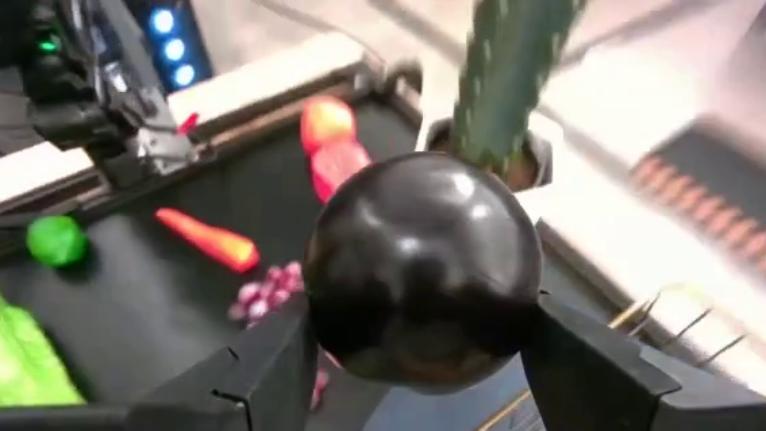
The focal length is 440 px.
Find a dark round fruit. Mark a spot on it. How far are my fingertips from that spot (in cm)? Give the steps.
Where the fingertips would meet: pixel (430, 314), depth: about 10.9 cm
Dark round fruit: pixel (422, 268), depth: about 8.6 cm
Ahead = object depth - fingertip depth = 8.6 - 10.9 = -2.3 cm
Right of the fingertips: about -0.4 cm
Down from the fingertips: about -1.3 cm
Straight-line distance = sqrt(ahead^2 + right^2 + down^2) = sqrt((-2.3)^2 + (-0.4)^2 + (-1.3)^2) = 2.7 cm
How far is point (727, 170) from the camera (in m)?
1.629
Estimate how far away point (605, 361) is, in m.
0.069
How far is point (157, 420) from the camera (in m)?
0.041
